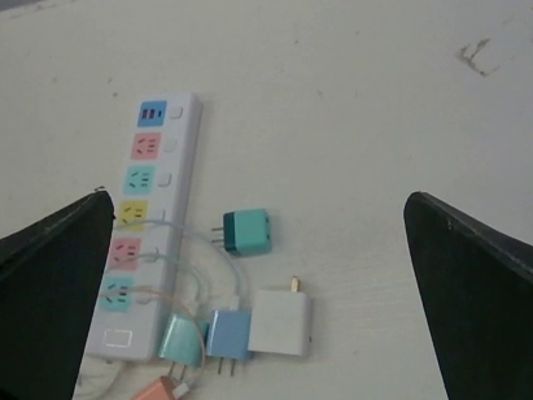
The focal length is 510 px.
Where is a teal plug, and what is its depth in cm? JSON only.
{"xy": [180, 347], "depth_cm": 48.4}
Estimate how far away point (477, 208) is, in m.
0.496
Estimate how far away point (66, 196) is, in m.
0.622
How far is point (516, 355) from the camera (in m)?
0.084
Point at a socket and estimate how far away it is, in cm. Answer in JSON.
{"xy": [114, 286], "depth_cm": 52.5}
